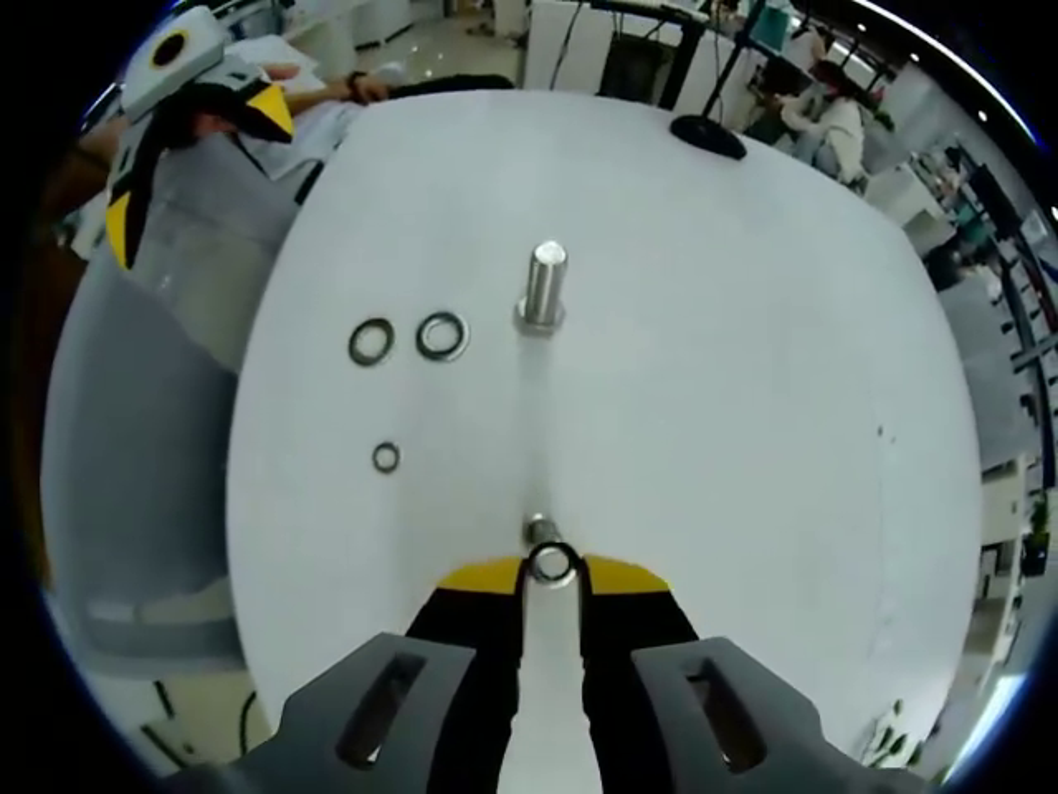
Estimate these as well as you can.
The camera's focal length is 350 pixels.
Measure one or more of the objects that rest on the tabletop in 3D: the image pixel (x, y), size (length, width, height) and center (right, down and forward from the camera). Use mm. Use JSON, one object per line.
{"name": "silver metal bolt", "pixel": [539, 311], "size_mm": [28, 22, 65], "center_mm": [7, -60, 196]}

